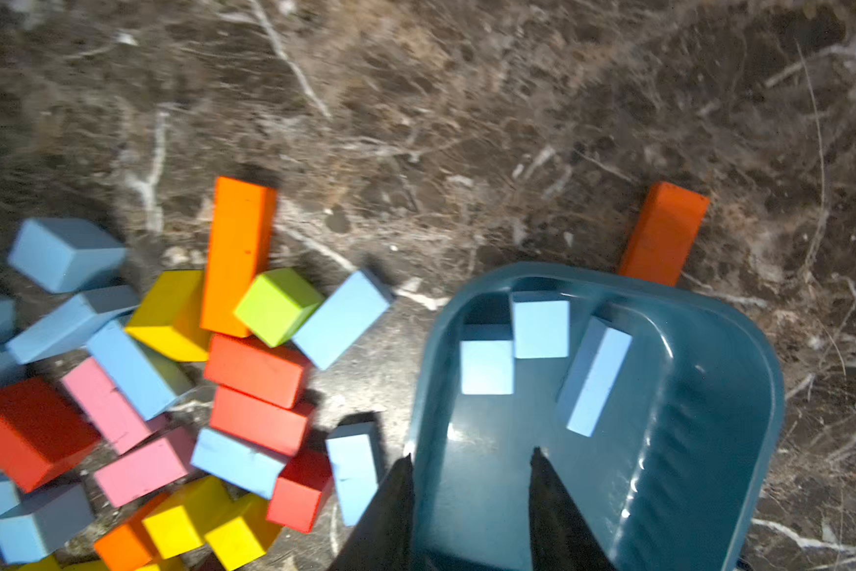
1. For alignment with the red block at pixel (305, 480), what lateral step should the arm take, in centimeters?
left: 10.4
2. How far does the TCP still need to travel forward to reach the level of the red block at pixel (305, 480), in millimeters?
73
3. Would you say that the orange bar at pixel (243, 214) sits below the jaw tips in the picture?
no
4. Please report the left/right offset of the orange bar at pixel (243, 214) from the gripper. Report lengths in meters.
left: 0.135
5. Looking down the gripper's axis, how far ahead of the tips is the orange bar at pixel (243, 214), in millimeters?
130
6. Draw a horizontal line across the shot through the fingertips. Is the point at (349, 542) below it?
yes
